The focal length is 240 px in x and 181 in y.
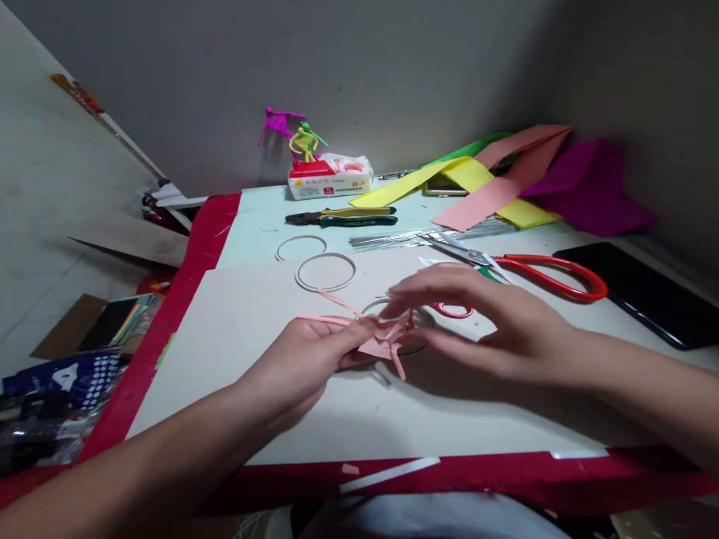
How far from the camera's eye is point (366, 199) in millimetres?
482

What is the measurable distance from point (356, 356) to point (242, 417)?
0.325 ft

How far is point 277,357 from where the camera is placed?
16.2 cm

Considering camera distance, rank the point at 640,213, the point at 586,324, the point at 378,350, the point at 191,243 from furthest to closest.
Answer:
the point at 191,243 > the point at 640,213 > the point at 586,324 > the point at 378,350

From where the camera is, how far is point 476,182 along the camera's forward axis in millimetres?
470

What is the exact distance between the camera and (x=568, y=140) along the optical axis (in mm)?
431

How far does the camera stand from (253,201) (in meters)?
0.51

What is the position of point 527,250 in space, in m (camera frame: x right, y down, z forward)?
(0.221, -0.034, 0.336)

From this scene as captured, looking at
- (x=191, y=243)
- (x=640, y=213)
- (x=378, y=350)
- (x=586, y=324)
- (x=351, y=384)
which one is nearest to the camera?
(x=378, y=350)

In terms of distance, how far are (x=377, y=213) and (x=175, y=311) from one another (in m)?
0.37

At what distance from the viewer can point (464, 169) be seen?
0.49 metres

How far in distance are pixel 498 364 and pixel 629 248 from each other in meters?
0.33

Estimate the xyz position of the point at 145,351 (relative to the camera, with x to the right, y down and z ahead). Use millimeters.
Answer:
(-260, 132, 278)

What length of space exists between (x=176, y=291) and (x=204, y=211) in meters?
0.30

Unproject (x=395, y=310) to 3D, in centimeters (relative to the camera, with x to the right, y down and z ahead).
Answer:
(2.7, 4.1, 18.3)

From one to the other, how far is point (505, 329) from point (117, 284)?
1683 millimetres

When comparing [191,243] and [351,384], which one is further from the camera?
[191,243]

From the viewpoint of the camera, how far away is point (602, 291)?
0.28 m

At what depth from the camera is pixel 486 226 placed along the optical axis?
0.39 m

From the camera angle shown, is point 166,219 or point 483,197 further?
point 166,219

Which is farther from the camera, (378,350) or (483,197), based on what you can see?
(483,197)

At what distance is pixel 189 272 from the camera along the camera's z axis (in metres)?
0.37

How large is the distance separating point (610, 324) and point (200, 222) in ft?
2.20
